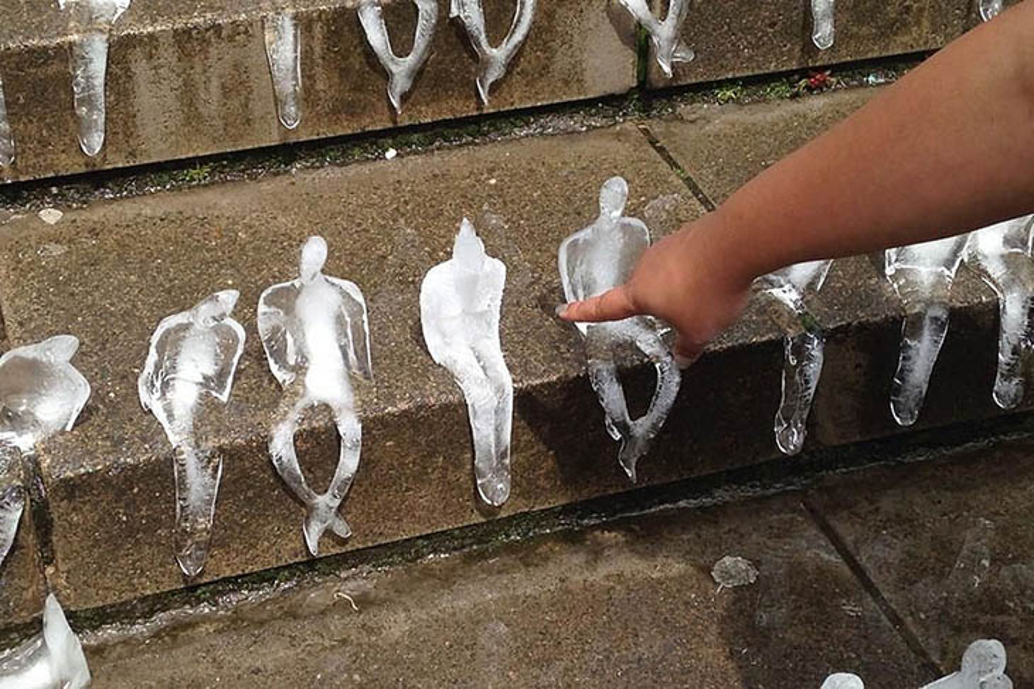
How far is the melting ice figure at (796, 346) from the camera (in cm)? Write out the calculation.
Endpoints: (802, 262), (785, 454)
True span ≈ 29.7 cm
Apparent span = sqrt((802 - 785)^2 + (454 - 262)^2) = 193 px
Focal length ≈ 1420 px
Depth = focal length * true span / apparent span = 1420 * 29.7 / 193 = 218.5 cm
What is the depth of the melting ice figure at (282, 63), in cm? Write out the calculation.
Endpoints: (281, 12), (290, 130)
True span ≈ 19.8 cm
Apparent span = sqrt((290 - 281)^2 + (130 - 12)^2) = 118 px
Depth = focal length * true span / apparent span = 1420 * 19.8 / 118 = 238.3 cm
